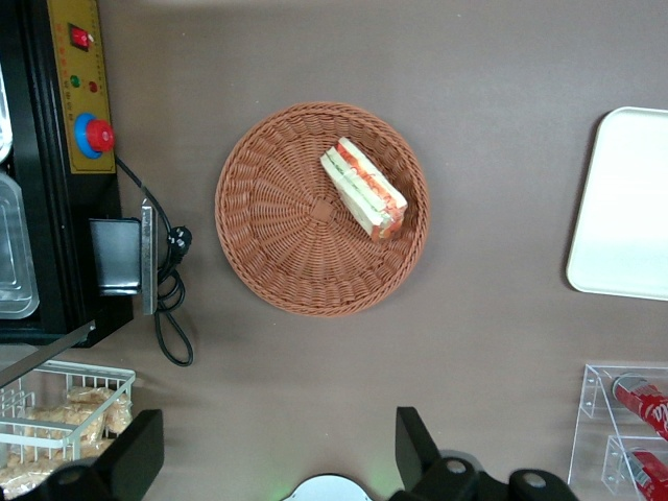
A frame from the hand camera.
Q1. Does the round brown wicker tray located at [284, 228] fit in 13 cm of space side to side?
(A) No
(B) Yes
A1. (A) No

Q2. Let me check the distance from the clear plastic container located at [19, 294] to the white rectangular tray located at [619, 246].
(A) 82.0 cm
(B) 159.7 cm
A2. (A) 82.0 cm

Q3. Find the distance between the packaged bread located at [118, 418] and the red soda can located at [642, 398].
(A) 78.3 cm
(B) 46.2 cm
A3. (A) 78.3 cm

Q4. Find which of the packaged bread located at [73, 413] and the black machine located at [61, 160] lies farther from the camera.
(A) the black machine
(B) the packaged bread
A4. (B) the packaged bread

